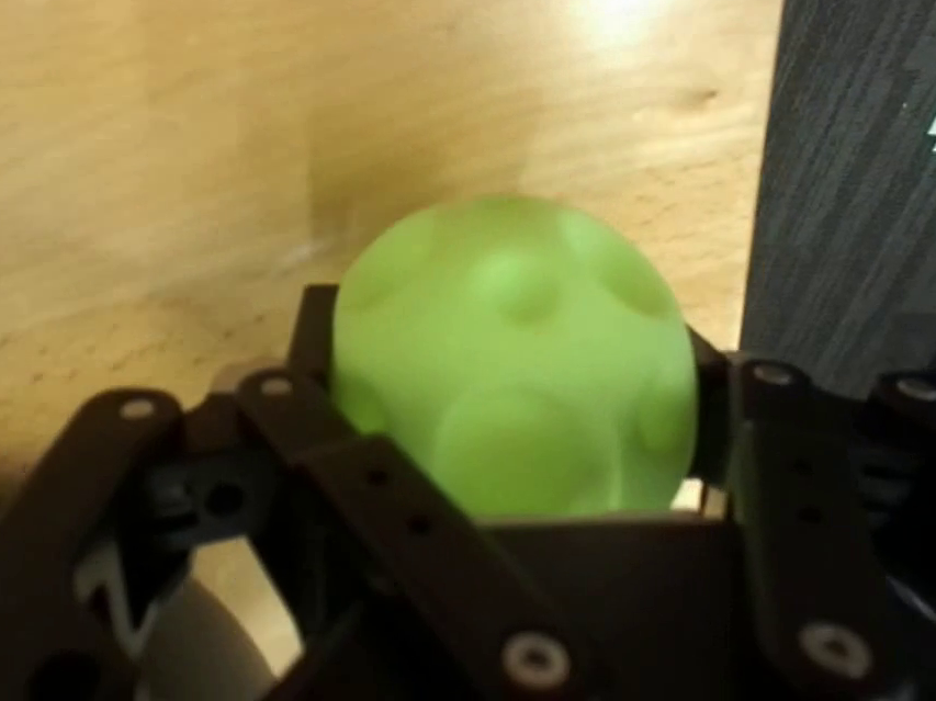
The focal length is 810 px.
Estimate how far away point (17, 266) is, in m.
0.162
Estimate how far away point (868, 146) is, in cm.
109.5
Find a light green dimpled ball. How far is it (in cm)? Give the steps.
Location: (525, 349)
Endpoints: (334, 357), (694, 357)
Size in the image = 694 − 334 = 360 px
Real size ≈ 5.8 cm
Distance = focal length × real size ÷ size in the image = 810 × 5.8 ÷ 360 = 13.1 cm
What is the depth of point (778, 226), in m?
1.133
